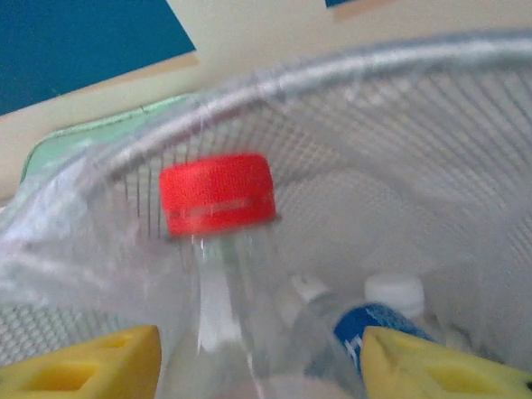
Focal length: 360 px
- the red cap horizontal side vs hand: Left
- EE-frame vertical error the red cap: Up by 4 cm
- camera-to-red cap distance: 9 cm
